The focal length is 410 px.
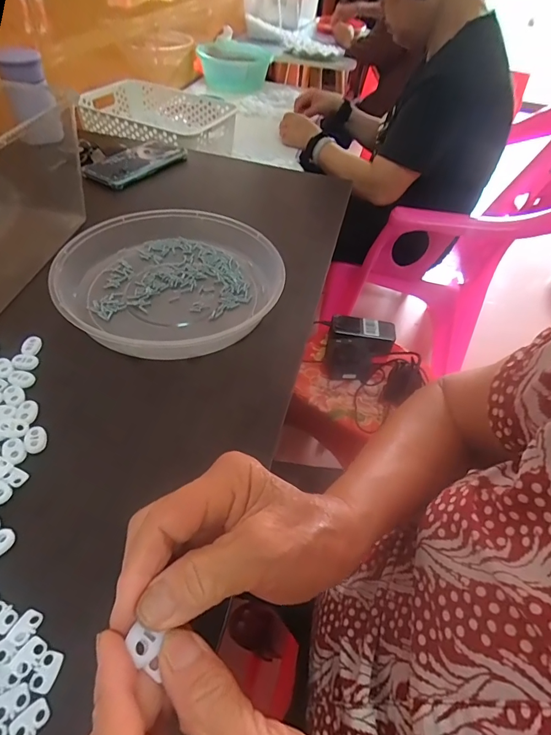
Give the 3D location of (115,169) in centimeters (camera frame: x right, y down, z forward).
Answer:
(-25.2, -31.0, 62.9)

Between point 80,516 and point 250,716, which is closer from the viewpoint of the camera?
point 250,716

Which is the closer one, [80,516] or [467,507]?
[467,507]

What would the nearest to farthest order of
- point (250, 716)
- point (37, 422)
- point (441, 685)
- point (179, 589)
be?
1. point (250, 716)
2. point (179, 589)
3. point (441, 685)
4. point (37, 422)

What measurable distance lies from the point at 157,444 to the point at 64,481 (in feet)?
0.236

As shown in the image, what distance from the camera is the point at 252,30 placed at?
171.6 cm

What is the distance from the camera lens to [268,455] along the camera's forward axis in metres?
0.351

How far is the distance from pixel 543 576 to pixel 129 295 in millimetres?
418

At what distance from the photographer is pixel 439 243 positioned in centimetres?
92.9

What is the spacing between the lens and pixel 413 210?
872 mm

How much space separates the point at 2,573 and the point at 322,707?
0.245 m

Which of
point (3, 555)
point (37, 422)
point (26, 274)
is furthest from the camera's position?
point (26, 274)

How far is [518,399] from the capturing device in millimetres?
247

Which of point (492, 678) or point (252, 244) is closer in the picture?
point (492, 678)

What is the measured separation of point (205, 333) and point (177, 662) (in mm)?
299

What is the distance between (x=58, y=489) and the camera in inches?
12.07

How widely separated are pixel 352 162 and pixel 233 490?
938 millimetres

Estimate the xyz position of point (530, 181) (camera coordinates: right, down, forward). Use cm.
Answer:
(68.6, -50.1, 109.7)

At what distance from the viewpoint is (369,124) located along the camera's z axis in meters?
1.151

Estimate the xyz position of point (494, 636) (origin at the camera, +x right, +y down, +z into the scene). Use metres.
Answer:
(0.105, 0.128, 0.202)

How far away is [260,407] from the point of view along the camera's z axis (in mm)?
378

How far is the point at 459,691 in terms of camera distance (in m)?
0.212

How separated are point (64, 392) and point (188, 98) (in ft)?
2.899
